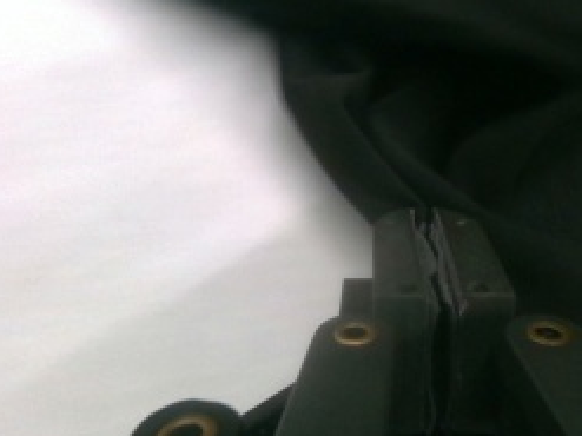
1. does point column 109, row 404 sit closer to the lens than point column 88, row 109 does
Yes.
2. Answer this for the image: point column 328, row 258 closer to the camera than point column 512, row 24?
Yes.
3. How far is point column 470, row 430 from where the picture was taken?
~75 mm.
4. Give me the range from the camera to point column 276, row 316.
~125 mm.
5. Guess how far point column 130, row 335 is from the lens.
~122 mm.
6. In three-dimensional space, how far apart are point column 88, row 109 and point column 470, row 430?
~123 mm.
